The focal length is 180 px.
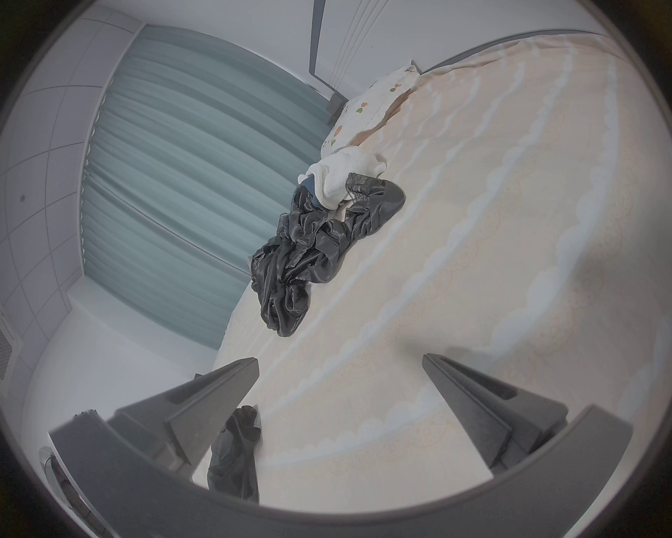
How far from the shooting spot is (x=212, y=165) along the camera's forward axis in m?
1.171

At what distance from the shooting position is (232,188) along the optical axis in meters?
1.318

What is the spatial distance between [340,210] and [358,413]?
33.1 centimetres

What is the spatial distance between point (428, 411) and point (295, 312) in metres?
0.237

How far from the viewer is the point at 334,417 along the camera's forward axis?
0.464 ft

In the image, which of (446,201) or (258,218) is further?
(258,218)

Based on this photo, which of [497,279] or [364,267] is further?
[364,267]

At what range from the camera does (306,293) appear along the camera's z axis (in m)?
0.303

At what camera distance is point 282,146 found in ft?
4.064

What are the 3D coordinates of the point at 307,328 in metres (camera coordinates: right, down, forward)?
(-0.043, 0.088, 0.265)

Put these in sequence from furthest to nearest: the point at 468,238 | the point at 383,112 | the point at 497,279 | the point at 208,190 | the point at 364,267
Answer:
the point at 208,190
the point at 383,112
the point at 364,267
the point at 468,238
the point at 497,279

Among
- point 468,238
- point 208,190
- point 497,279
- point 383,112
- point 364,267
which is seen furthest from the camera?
point 208,190

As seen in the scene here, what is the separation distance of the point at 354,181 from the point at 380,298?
21.4 centimetres

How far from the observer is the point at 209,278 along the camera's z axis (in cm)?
167.3

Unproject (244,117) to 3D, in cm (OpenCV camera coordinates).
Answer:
(-70.1, -116.9, 103.3)

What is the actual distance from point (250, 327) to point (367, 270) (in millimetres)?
576

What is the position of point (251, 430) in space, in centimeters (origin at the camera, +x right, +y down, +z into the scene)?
(-13.8, 26.0, 21.9)

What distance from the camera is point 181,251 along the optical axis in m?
1.455

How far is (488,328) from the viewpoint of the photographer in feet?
0.276

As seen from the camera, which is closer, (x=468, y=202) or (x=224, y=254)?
(x=468, y=202)

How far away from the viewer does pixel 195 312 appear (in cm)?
179.3

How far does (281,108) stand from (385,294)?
5.320ft

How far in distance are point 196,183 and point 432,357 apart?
6.039 feet
